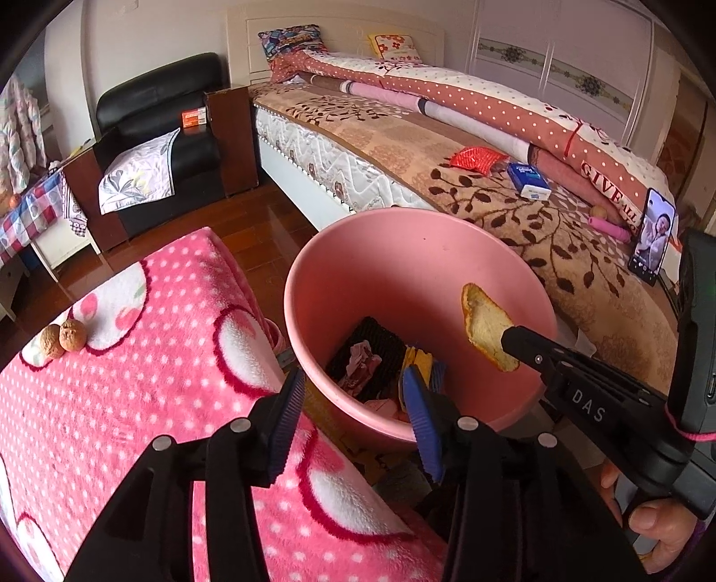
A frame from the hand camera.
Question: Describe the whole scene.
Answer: A gripper is working in a bedroom, with a pink tub below it holding some dark and colourful items. A bed with a leaf-patterned cover stands behind the tub, and a pink dotted cloth with two walnuts on it lies to the left. A black armchair and a phone showing a picture of a person are also in view.

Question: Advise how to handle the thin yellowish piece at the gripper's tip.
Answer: Grip it lightly by the edge.

Question: So how far is the crumpled pinkish wrapper at 360,361 from the blue tissue pack at 530,180?
Answer: 14.9 inches

Question: Tell me the distance between the camera and the red packet at 477,158.
Answer: 14.7 inches

Question: Distance of point 176,332 from the lens?
Answer: 8.0 inches

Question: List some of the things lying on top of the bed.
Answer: Pillows, rolled bedding, a red packet, a blue and white box.

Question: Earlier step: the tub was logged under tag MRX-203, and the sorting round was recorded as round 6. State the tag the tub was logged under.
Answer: The tub was logged under tag MRX-203.

